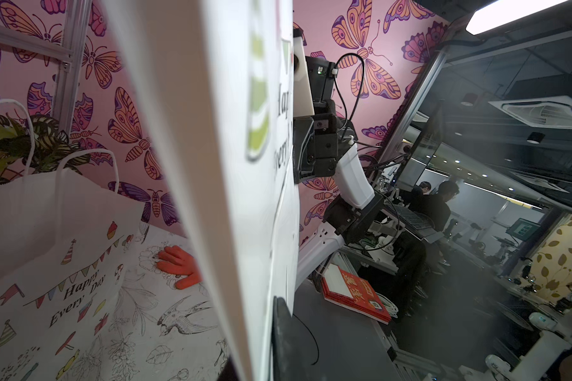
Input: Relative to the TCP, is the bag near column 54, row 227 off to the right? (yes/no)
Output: No.
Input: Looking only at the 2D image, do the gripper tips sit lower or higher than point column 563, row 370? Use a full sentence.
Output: In the 2D image, the gripper tips appear higher than point column 563, row 370.
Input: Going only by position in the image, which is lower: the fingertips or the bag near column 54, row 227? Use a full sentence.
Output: The fingertips are lower in the image.
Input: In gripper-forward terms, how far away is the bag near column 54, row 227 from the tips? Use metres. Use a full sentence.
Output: The fingertips would draw even with the bag near column 54, row 227 after a forward move of 0.226 metres.
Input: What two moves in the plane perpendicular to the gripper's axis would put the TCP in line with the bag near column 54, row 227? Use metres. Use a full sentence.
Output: The gripper should go 0.354 metres to the left and 0.128 metres down.
